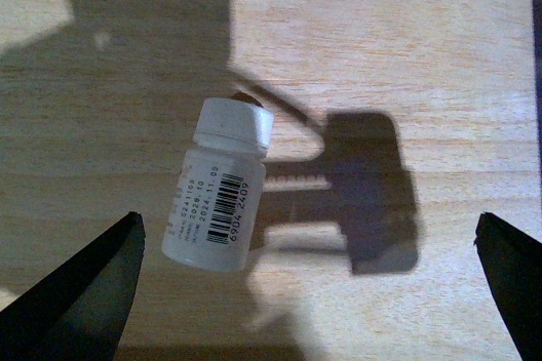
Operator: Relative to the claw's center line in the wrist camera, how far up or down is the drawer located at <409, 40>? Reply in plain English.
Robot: Estimate: 0.021m up.
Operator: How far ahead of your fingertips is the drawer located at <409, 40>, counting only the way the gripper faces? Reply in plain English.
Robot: About 0.087m along the axis.
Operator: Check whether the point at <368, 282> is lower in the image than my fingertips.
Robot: Yes.
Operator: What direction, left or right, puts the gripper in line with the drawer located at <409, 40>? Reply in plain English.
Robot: Right for the drawer located at <409, 40>.
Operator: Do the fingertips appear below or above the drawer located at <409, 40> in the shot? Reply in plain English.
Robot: The fingertips appear below the drawer located at <409, 40> in the shot.
